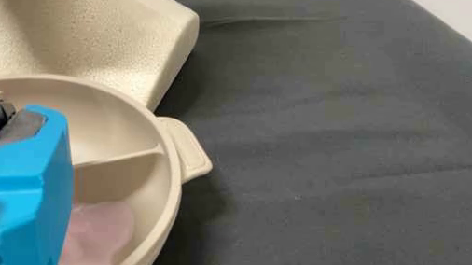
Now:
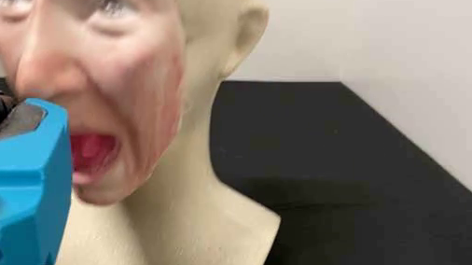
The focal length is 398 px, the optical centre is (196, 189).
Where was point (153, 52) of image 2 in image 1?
out of view
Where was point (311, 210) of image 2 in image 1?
[247, 26]
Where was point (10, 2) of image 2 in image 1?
out of view
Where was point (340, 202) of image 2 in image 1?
[281, 18]
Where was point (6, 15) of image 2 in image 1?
out of view
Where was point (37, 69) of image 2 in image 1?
out of view
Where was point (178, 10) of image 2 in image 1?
out of view
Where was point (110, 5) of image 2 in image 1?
out of view
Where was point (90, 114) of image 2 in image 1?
out of view
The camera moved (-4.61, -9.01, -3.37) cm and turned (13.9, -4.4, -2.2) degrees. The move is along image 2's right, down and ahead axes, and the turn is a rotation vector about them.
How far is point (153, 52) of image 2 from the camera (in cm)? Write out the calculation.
Match in image 1: out of view, so can't triangulate
Estimated depth ~ 20.6 cm
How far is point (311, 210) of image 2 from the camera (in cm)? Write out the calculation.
Match in image 1: (247, 26)
Lens distortion: small
With the camera's turn undone = (247, 26) rotated by (-13.9, 4.4, 2.2) degrees = (278, 132)
Shift in y = 132 - 210 = -78 px
Pixels from centre = 132 - 189 = -57 px
Depth = (focal length * move down - pixels from centre * move ahead) / shift = (398 * (-9.01) - (-57) * (-3.37)) / (-78) = (-3585.98 - 192.09) / (-78) = -3778.07 / (-78) = 48.4 cm
